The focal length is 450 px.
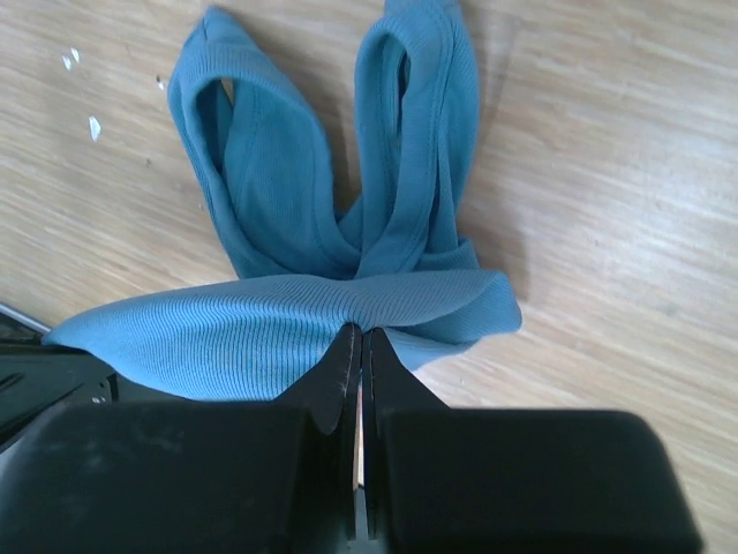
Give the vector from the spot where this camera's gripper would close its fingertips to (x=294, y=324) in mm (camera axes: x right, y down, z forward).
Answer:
(-23, -1, 5)

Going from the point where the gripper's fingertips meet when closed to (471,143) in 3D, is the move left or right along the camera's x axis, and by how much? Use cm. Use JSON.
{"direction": "right", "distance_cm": 5.0}

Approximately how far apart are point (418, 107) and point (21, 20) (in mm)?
269

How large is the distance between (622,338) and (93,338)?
261 mm

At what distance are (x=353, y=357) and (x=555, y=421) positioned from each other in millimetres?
77

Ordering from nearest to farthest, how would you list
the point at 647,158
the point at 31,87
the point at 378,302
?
the point at 378,302
the point at 647,158
the point at 31,87

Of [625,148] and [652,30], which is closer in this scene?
[652,30]

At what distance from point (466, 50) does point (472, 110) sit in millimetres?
25

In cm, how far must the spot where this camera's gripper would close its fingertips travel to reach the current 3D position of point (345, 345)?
3.4

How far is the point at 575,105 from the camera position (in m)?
0.199

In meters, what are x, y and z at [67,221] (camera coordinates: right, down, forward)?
(-0.244, -0.045, 0.359)

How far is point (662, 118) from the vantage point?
0.190 metres

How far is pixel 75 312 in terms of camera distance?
41.3cm

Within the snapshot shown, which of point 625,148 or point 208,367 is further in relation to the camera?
point 625,148

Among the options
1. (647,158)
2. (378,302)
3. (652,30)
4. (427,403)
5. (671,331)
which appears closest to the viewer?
(427,403)

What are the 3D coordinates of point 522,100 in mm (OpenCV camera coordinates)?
(70, -80, 206)

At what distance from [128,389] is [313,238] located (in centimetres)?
26.1

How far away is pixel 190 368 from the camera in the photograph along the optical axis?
0.573 feet

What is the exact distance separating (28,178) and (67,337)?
0.219m

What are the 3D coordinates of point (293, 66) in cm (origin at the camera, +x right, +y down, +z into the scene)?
(-4.1, -11.1, 23.7)

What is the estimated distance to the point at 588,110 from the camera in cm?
19.8

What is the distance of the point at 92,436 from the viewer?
0.107 ft

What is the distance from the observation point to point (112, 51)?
0.272 m

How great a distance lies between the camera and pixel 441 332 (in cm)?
19.2

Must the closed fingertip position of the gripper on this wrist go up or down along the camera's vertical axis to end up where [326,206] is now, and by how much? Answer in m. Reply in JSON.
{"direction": "up", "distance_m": 0.057}

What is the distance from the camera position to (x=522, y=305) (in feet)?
0.828

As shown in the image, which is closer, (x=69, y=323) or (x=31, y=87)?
(x=69, y=323)
